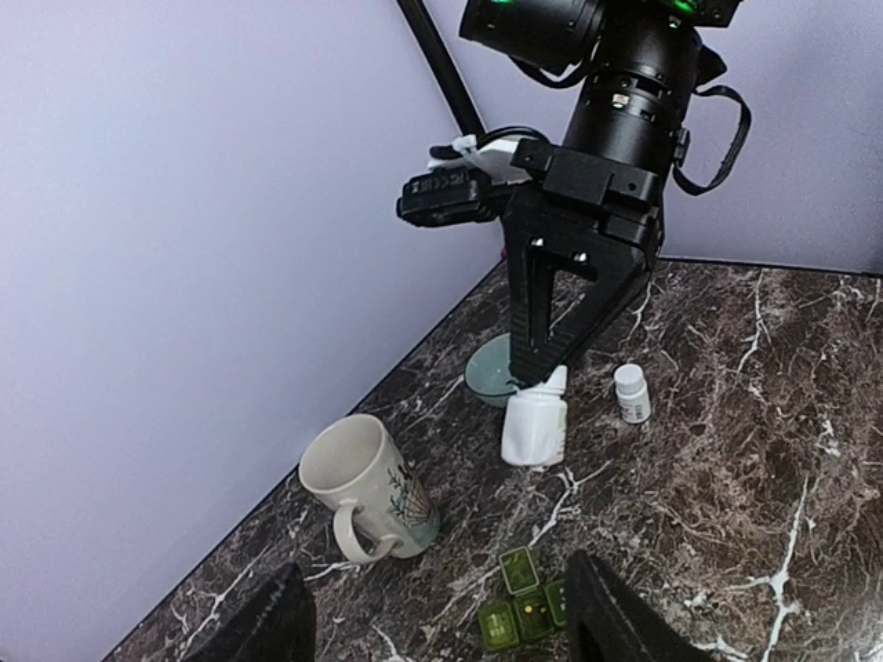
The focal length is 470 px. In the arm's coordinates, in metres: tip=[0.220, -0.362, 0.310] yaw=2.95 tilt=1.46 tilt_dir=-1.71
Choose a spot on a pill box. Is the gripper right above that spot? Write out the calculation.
Pill box: at (531, 607)
Spot straight below the gripper: below the picture
Offset right in the picture ~ -0.043 m
Offset up in the picture ~ 0.122 m
Picture right, in the arm's axes = (cos(yaw), sin(yaw)) = (cos(2.95), sin(2.95)) = (-0.982, 0.190)
Picture up, in the arm's axes = (-sin(yaw), cos(yaw)) = (-0.190, -0.982)
Move = offset right * picture right + offset up * picture up = -0.043 * (-0.982, 0.190) + 0.122 * (-0.190, -0.982) = (0.019, -0.128) m
Goal = tip + move = (0.220, -0.362) + (0.019, -0.128) = (0.239, -0.490) m
Distance to move = sqrt(0.019**2 + (-0.128)**2) = 0.129 m
Lined up (within 0.02 m)? 0.129 >= 0.02, so no
